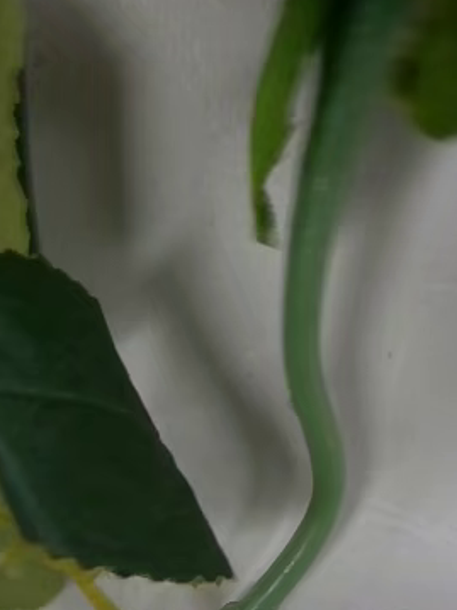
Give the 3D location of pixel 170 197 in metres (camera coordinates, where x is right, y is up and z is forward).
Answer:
(-0.007, 0.013, 0.088)

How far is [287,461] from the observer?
92 millimetres

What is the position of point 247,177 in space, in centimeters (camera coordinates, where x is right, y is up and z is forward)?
(0.2, 1.6, 8.8)

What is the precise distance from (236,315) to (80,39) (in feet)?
0.126

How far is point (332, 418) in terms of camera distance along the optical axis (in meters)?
0.091

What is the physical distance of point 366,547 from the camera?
0.094 m

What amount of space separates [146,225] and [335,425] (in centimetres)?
3.7

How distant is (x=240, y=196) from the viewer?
0.289ft

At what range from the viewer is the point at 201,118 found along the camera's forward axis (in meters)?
0.087

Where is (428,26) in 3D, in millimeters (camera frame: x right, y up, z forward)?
(21, 29, 75)

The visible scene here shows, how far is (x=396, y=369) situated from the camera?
9.0 centimetres

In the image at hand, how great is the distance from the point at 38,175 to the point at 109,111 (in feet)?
0.040

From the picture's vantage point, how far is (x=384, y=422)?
0.300ft

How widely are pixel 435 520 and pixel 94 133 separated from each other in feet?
0.231

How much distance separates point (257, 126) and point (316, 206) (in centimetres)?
1.2

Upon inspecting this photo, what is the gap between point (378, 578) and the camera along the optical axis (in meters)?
0.094

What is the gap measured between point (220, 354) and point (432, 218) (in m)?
0.033

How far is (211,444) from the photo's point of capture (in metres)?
0.092
